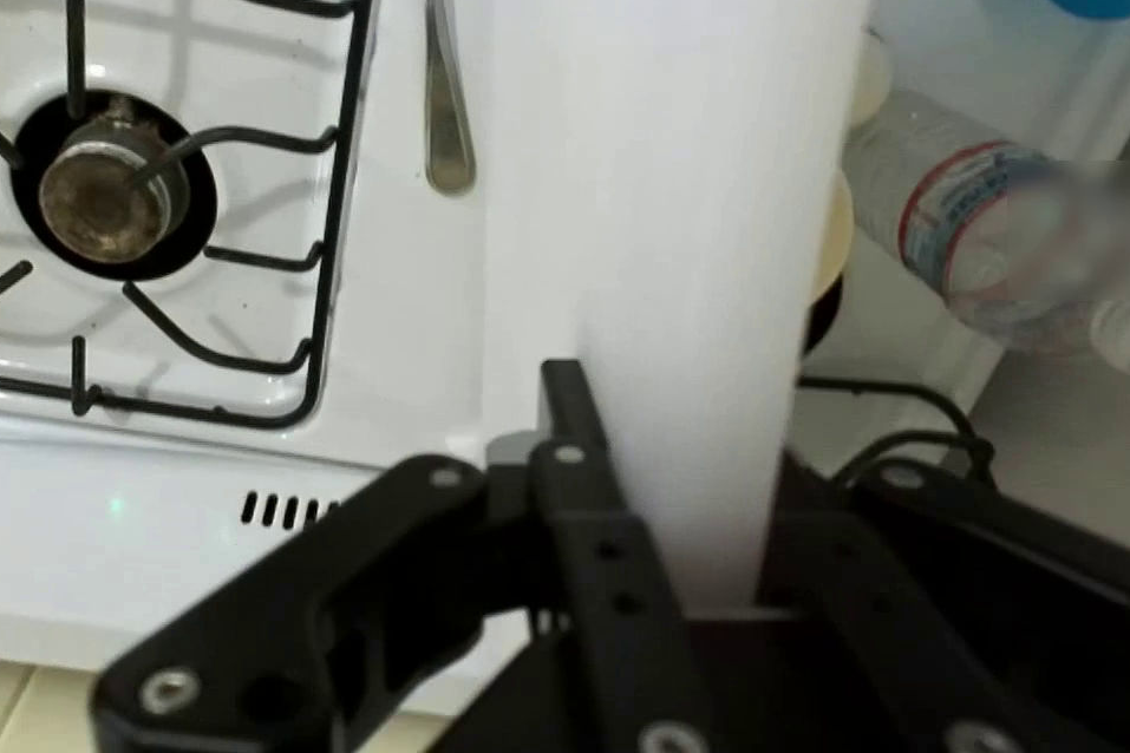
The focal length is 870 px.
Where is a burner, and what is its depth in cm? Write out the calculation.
Position in the image: (128, 229)
Endpoints: (18, 169), (217, 205)
Size in the image = √((217 − 18)² + (205 − 169)²) = 202 px
Actual size ≈ 9.8 cm
Distance from the camera = focal length × actual size ÷ size in the image = 870 × 9.8 ÷ 202 = 42.2 cm
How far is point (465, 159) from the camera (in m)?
0.402
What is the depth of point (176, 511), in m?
0.454
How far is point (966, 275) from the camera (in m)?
0.305
